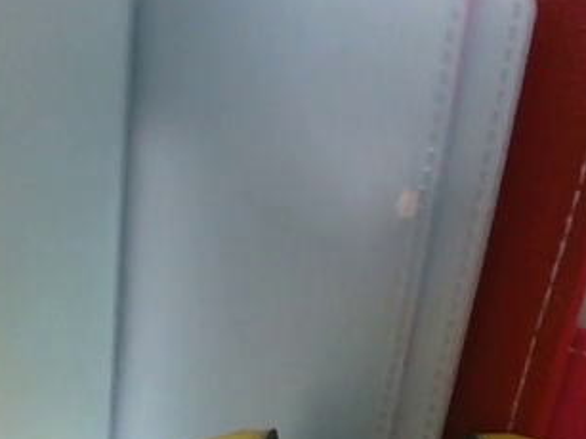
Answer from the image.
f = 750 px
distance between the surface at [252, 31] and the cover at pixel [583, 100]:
3.8 cm
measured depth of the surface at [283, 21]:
8.5 cm
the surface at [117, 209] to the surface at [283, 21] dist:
3.5 cm
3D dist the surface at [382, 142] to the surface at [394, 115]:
0.3 cm
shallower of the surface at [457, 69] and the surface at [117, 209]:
the surface at [457, 69]
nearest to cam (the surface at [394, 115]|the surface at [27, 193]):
the surface at [394, 115]
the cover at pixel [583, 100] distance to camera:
8.0 cm
